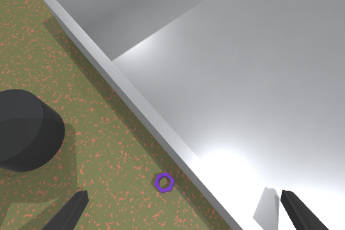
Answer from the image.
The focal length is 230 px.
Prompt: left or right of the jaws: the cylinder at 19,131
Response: left

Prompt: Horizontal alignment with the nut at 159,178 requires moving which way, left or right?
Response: left

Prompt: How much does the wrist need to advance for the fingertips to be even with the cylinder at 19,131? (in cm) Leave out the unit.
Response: 1.8

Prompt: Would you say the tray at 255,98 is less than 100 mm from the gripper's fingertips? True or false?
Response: true

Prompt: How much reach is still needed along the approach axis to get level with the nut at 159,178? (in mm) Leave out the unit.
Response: 13

